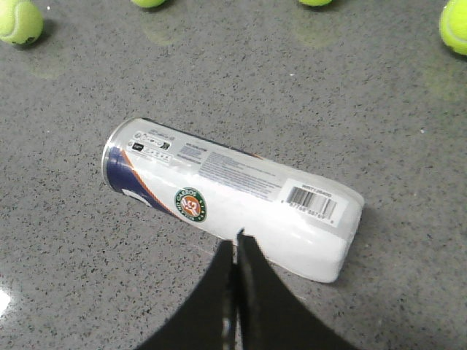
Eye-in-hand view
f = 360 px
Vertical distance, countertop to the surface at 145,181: 63 millimeters.
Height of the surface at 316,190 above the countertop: 74 millimeters.
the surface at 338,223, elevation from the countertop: 73 millimeters.
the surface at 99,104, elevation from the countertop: 0 millimeters.
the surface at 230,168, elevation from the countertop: 76 millimeters.
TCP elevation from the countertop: 186 millimeters.
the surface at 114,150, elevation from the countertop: 72 millimeters.
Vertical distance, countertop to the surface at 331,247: 66 millimeters.
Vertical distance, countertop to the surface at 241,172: 75 millimeters.
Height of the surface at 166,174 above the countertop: 71 millimeters.
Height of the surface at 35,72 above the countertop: 0 millimeters.
